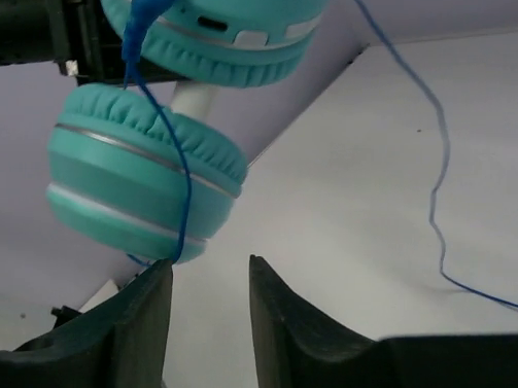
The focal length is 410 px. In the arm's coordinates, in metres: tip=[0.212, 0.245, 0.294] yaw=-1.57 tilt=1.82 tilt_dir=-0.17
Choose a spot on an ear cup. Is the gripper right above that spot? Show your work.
Ear cup: at (117, 185)
Spot straight below the gripper: (210, 266)
Error right in the picture ≈ -0.005 m
Error up in the picture ≈ 0.000 m
Picture right, in the arm's axes = (cos(yaw), sin(yaw)) = (cos(-1.57), sin(-1.57)) = (0.001, -1.000)
Picture up, in the arm's axes = (-sin(yaw), cos(yaw)) = (1.000, 0.001)
Move = error right × picture right + error up × picture up = -0.005 × (0.001, -1.000) + 0.000 × (1.000, 0.001) = (0.000, 0.005) m
Goal = tip + move = (0.212, 0.245) + (0.000, 0.005) = (0.212, 0.250) m
Length of the move = √(0.000² + 0.005²) = 0.005 m
Lined up (within 0.02 m)? 0.005 < 0.02, so yes
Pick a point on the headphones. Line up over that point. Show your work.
Headphones: at (237, 28)
Spot straight below the gripper: (210, 266)
Error right in the picture ≈ 0.052 m
Error up in the picture ≈ 0.015 m
Picture right, in the arm's axes = (cos(yaw), sin(yaw)) = (cos(-1.57), sin(-1.57)) = (0.001, -1.000)
Picture up, in the arm's axes = (-sin(yaw), cos(yaw)) = (1.000, 0.001)
Move = error right × picture right + error up × picture up = 0.052 × (0.001, -1.000) + 0.015 × (1.000, 0.001) = (0.015, -0.052) m
Goal = tip + move = (0.212, 0.245) + (0.015, -0.052) = (0.227, 0.193) m
Length of the move = √(0.015² + (-0.052)²) = 0.054 m
Lined up to begin with (within 0.02 m)? 0.054 ≥ 0.02, so no
